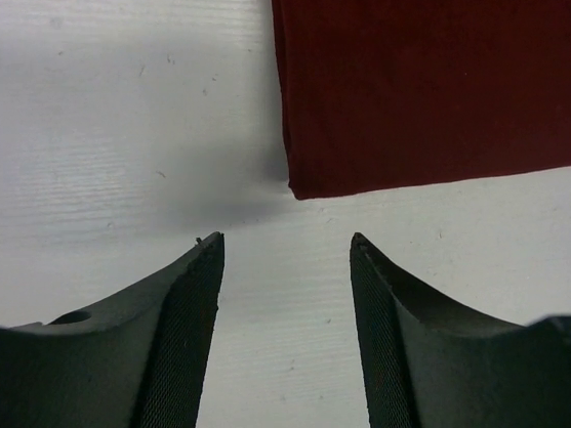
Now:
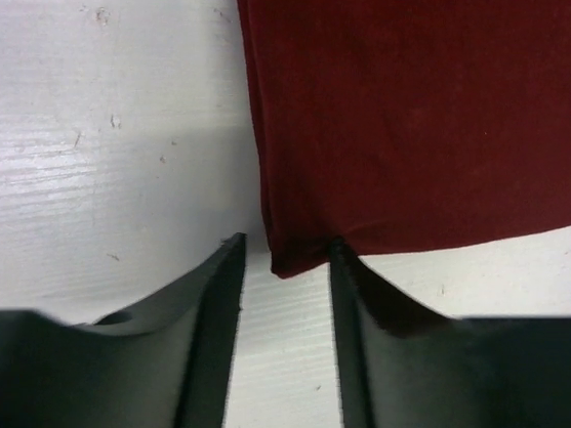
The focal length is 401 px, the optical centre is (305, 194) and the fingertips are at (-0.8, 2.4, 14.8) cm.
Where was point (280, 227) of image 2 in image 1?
[298, 148]
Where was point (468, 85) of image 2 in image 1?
[450, 31]
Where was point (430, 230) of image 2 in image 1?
[424, 165]
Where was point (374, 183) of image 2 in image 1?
[374, 117]
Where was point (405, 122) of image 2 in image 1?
[397, 58]
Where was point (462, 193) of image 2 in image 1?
[449, 126]
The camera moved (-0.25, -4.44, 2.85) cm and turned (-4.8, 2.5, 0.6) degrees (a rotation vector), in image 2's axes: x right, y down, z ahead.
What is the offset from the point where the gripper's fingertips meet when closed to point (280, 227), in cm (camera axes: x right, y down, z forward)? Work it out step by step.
Same point in image 1: (298, 148)
Lens distortion: small
With the camera's turn undone = (298, 148) rotated by (4.8, -2.5, -0.6) degrees = (280, 114)
Parallax in y = 114 - 227 = -113 px
Pixels from centre = 114 - 194 = -80 px
Depth = (focal length * move down - pixels from centre * move ahead) / parallax = (401 * (-4.44) - (-80) * 2.85) / (-113) = (-1780.44 - (-228)) / (-113) = -1552.44 / (-113) = 13.7 cm
Right of the camera = (x - centre x) * depth / focal length = (280 - 305) * 13.7 / 401 = -0.9 cm
Down from the camera = (y - centre y) * depth / focal length = (227 - 194) * 13.7 / 401 = 1.1 cm
From the fingertips = (right, down, depth) - fingertips = (-0.9, 1.1, 13.7) - (-0.8, 2.4, 14.8) = (-0.1, -1.3, -1.1) cm
Is that point where the fingertips would close? maybe
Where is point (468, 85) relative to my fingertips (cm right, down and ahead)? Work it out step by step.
Same point in image 1: (450, 31)
Lens distortion: small
With the camera's turn undone = (450, 31) rotated by (4.8, -2.5, -0.6) degrees = (434, -8)
Parallax in y = -8 - 85 = -93 px
Pixels from centre = -8 - 194 = -202 px
Depth = (focal length * move down - pixels from centre * move ahead) / parallax = (401 * (-4.44) - (-202) * 2.85) / (-93) = (-1780.44 - (-575.7)) / (-93) = -1204.74 / (-93) = 13.0 cm
Right of the camera = (x - centre x) * depth / focal length = (468 - 305) * 13.0 / 401 = 5.3 cm
Down from the camera = (y - centre y) * depth / focal length = (85 - 194) * 13.0 / 401 = -3.5 cm
From the fingertips = (right, down, depth) - fingertips = (5.3, -3.5, 13.0) - (-0.8, 2.4, 14.8) = (6.1, -5.9, -1.8) cm
Is that point where the fingertips would close? no
